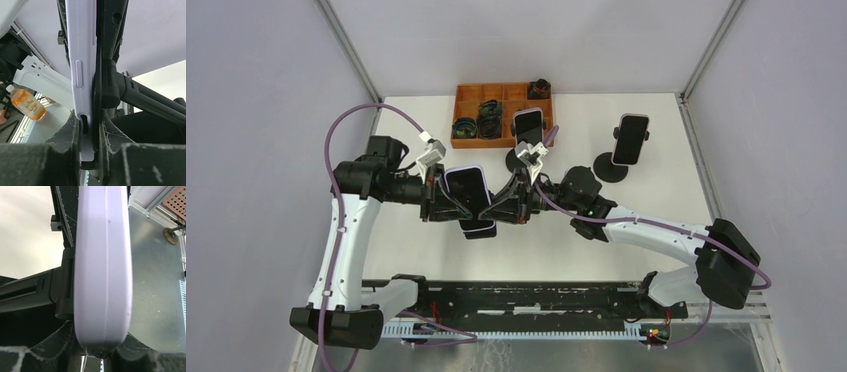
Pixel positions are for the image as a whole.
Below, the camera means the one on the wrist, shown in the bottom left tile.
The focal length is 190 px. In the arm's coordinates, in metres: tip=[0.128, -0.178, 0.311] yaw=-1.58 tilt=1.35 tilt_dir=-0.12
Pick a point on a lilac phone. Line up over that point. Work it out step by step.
Lilac phone: pixel (104, 272)
Going straight down, the gripper lands at: (27, 354)
Gap right in the picture ≈ -0.030 m (measured in the arm's xy plane; from this camera angle, the point appears right of the landing spot)
Gap up in the picture ≈ -0.010 m (measured in the arm's xy plane; from this camera angle, the point appears above the landing spot)
Picture right, in the arm's axes = (cos(yaw), sin(yaw)) = (cos(-1.58), sin(-1.58)) = (-0.009, -1.000)
Picture up, in the arm's axes = (-sin(yaw), cos(yaw)) = (1.000, -0.009)
Move = gap right × picture right + gap up × picture up = -0.030 × (-0.009, -1.000) + (-0.010) × (1.000, -0.009) = (-0.010, 0.030) m
New position = tip + move = (0.128, -0.178) + (-0.010, 0.030) = (0.118, -0.148) m
Length of the move = √((-0.010)² + 0.030²) = 0.032 m
Lined up before moving (within 0.02 m)? 0.032 ≥ 0.02, so no
